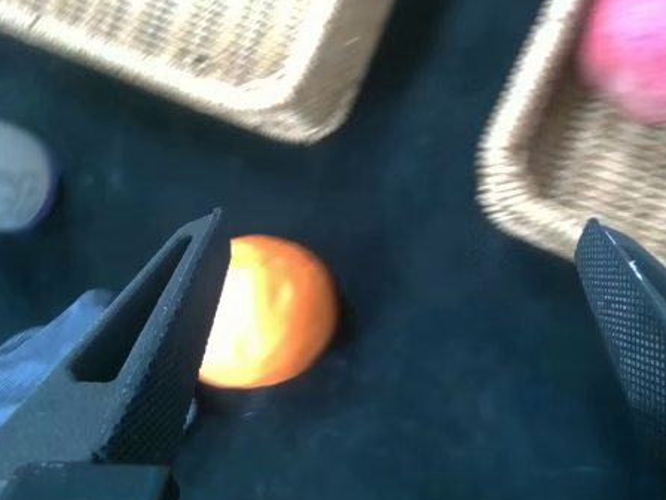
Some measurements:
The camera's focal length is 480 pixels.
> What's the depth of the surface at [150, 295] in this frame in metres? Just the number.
0.097
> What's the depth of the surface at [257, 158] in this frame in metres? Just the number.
0.275
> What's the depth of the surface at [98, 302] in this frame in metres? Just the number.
0.258
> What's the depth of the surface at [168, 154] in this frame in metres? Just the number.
0.292
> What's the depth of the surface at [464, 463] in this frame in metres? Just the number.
0.238
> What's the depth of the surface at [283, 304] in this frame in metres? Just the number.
0.205
